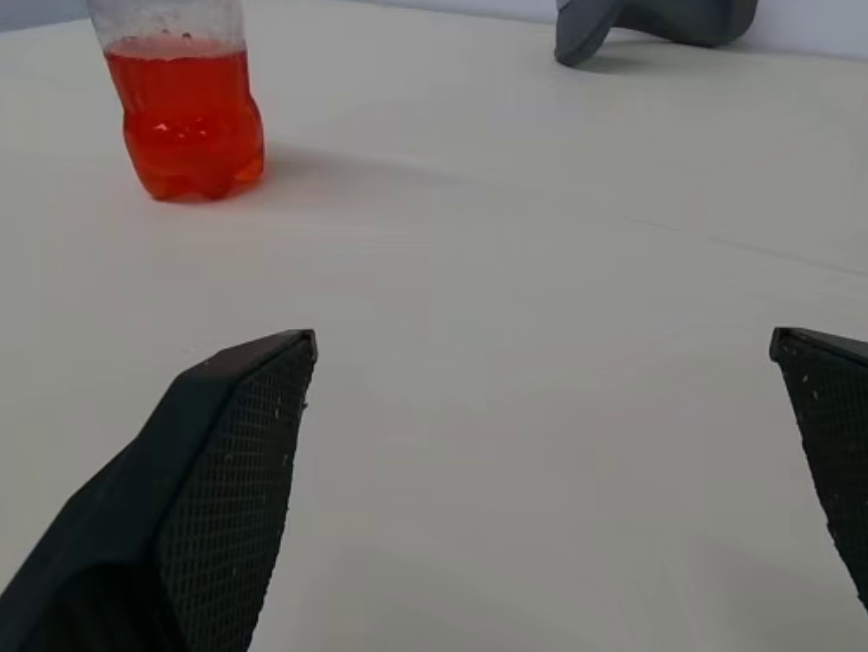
Determine whether the drink at pixel (191, 111) is narrower than 0.025 m. Write 1 for yes and 0 for no.
0

Checking: how far is the drink at pixel (191, 111) from my camera right now?
Roughly 0.291 m

